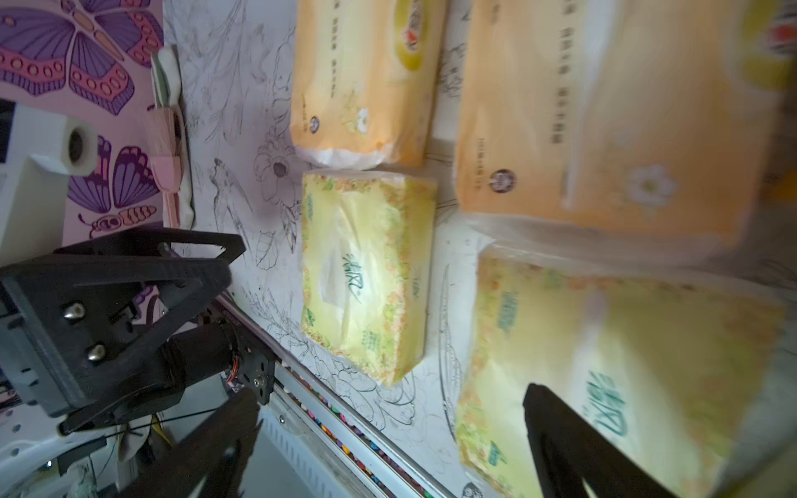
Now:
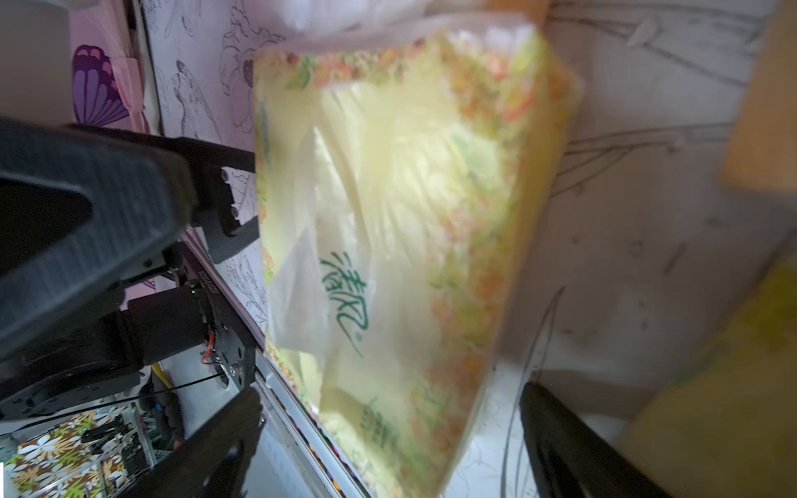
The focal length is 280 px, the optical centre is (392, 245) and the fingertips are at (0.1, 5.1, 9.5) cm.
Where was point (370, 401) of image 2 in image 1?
[365, 327]
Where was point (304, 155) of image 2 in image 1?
[333, 216]
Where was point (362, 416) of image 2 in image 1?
[362, 338]
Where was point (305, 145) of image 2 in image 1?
[333, 212]
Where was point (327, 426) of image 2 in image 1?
[344, 354]
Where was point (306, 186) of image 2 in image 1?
[334, 229]
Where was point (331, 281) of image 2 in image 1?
[346, 267]
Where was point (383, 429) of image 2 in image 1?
[373, 339]
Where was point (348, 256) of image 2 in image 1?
[352, 255]
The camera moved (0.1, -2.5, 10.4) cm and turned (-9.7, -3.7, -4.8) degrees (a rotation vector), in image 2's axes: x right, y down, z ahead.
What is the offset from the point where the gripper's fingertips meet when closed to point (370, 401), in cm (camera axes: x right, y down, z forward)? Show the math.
Same point in image 1: (365, 327)
Lens distortion: small
Without the rotation = (365, 327) rotated by (9.7, 3.7, 4.8) degrees = (379, 276)
Disparity in y = 276 − 401 = -125 px
Pixels from centre = 276 − 245 = 31 px
Depth = (focal length × move down − pixels from centre × move ahead) / disparity = (280 × (-2.5) − 31 × 10.4) / (-125) = (-700 − 322.4) / (-125) = -1022.4 / (-125) = 8.2 cm
Right of the camera ≈ -0.6 cm
Down from the camera ≈ 4.2 cm
Offset = (right, down, depth) − fingertips = (-0.6, 4.2, 8.2) − (0.1, 5.1, 9.5) = (-0.7, -0.9, -1.3) cm
Between the fingers? maybe
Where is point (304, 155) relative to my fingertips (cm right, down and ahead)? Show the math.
Same point in image 1: (333, 216)
Lens distortion: small
Without the rotation = (333, 216) rotated by (9.7, 3.7, 4.8) degrees = (355, 163)
Disparity in x = 355 − 304 = 51 px
Pixels from centre = 355 − 392 = -37 px
Depth = (focal length × move right − pixels from centre × move ahead) / disparity = (280 × 0.1 − (-37) × 10.4) / 51 = (28 − (-384.8)) / 51 = 412.8 / 51 = 8.1 cm
Right of the camera ≈ -2.6 cm
Down from the camera ≈ -2.4 cm
Offset = (right, down, depth) − fingertips = (-2.6, -2.4, 8.1) − (0.1, 5.1, 9.5) = (-2.7, -7.5, -1.4) cm
Between the fingers? no
